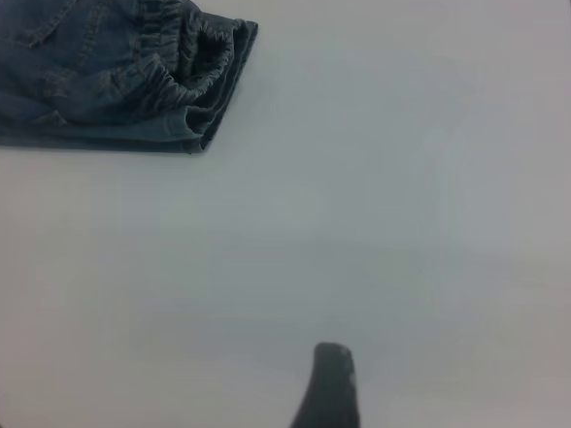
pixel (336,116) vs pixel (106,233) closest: Pixel (106,233)
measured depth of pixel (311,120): 54.1 centimeters
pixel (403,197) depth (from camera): 49.4 centimeters
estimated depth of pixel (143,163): 50.9 centimeters
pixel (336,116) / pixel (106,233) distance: 22.8 centimeters
